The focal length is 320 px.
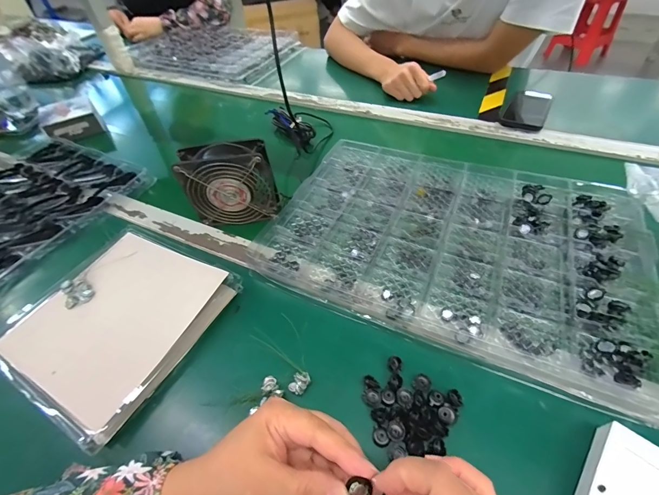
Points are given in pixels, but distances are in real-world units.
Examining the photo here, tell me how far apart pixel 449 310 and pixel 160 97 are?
1.24 metres

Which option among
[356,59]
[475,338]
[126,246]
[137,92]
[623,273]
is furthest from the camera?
[137,92]

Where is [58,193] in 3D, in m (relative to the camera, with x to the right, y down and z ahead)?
(-0.473, -0.094, 0.559)

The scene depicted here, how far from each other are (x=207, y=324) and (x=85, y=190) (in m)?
0.39

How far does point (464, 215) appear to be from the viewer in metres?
0.47

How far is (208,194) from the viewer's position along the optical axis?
457 mm

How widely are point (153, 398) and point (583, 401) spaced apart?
41.5 cm

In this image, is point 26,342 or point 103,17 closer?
point 26,342

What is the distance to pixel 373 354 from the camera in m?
0.34

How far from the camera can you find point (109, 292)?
0.40m

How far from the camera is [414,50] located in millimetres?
876

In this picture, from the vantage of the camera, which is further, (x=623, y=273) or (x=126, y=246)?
(x=126, y=246)

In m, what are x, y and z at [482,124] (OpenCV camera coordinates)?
(0.302, -0.241, 0.631)

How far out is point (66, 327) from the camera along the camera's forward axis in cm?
37.3

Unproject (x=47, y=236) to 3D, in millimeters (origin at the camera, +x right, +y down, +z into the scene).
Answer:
(-431, -16, 491)

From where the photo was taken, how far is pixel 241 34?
1038 mm

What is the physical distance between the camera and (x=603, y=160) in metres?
0.56

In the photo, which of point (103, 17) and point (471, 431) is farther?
point (103, 17)

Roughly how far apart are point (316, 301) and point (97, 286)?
27.8 centimetres

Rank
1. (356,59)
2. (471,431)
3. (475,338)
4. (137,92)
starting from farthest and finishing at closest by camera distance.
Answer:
(137,92)
(356,59)
(475,338)
(471,431)

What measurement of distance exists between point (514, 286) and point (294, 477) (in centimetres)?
30.5

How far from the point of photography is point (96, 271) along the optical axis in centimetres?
42.0

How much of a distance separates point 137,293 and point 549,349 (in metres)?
0.47
